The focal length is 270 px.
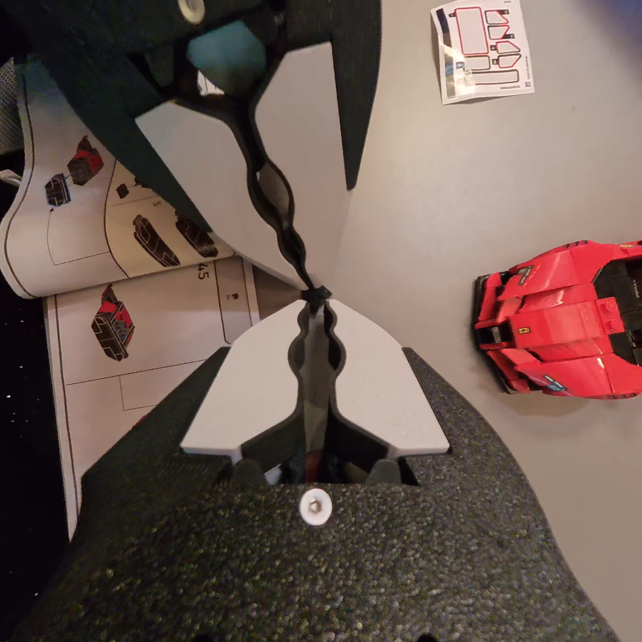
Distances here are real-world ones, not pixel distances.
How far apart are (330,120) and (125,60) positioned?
0.188 ft

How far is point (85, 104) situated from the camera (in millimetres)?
78

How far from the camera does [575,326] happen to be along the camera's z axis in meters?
0.119

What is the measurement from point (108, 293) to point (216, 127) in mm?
129

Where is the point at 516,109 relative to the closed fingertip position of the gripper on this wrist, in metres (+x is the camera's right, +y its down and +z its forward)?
(0.116, -0.115, 0.014)

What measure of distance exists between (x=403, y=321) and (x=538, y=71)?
0.555ft

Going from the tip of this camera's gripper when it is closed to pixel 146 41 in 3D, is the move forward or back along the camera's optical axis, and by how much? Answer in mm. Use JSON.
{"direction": "back", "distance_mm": 76}

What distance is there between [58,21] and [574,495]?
10.23 inches

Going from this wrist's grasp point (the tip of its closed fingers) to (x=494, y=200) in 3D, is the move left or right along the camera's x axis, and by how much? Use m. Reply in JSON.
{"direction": "right", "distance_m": 0.101}

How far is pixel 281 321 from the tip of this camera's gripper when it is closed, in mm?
40

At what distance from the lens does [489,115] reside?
15.9cm

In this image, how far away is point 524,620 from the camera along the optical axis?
1.51 inches

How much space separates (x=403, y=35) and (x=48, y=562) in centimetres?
37.3

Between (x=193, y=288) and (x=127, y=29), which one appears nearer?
(x=127, y=29)

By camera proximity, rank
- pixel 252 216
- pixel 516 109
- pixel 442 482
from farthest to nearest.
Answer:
pixel 516 109, pixel 252 216, pixel 442 482

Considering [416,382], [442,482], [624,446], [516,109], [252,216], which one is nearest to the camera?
[442,482]

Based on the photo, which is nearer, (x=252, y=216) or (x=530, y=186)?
(x=252, y=216)

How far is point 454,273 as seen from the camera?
0.152 meters

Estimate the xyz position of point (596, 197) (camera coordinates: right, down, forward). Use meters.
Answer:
(0.153, -0.069, 0.150)

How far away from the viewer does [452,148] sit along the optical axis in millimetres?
159

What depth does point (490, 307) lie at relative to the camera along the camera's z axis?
14.0 centimetres

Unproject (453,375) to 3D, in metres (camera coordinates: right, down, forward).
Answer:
(0.072, 0.030, 0.146)

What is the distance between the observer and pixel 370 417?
0.071 m

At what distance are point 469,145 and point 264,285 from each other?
145mm

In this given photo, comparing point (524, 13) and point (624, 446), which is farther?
point (524, 13)

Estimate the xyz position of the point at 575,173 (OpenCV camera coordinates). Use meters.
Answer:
(0.144, -0.083, 0.152)

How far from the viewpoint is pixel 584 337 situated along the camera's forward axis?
0.118 meters
